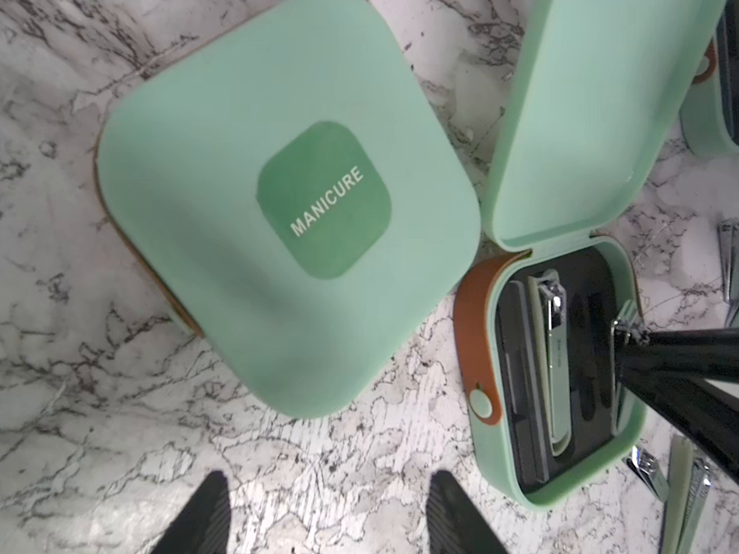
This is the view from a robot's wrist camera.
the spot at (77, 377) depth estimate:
11 cm.
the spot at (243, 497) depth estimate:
14 cm.
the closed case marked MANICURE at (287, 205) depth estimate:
12 cm.
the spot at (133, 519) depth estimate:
12 cm.
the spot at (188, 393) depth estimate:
13 cm.
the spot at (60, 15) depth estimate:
11 cm.
